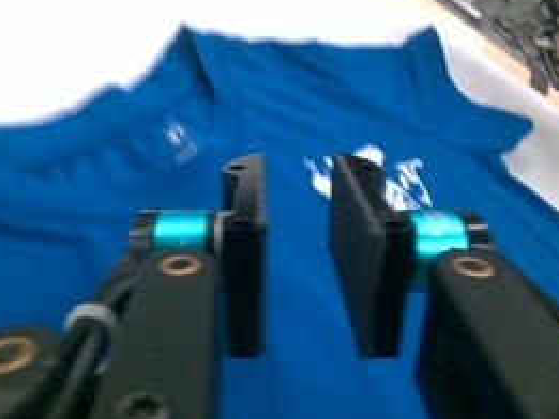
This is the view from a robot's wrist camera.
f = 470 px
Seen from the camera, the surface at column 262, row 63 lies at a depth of 264 mm.
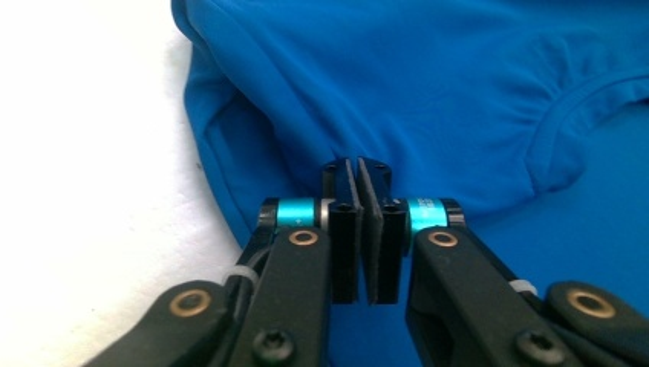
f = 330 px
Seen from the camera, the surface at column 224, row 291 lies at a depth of 60 mm.
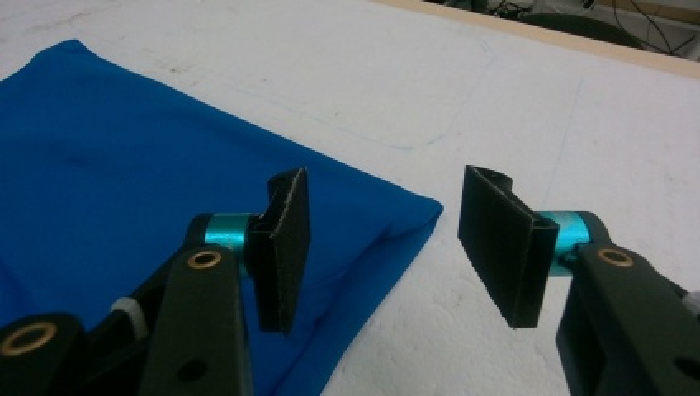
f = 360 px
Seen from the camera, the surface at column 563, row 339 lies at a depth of 75 mm.
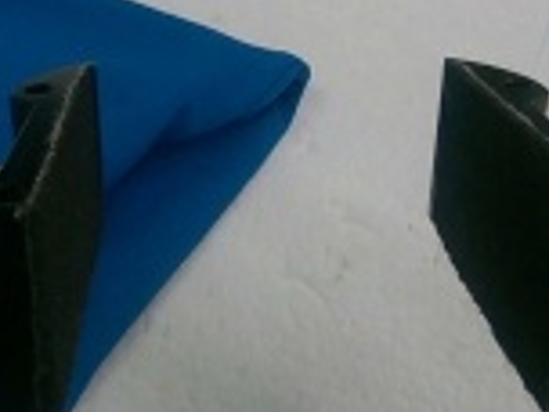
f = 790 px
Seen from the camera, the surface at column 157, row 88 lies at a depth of 183 mm.
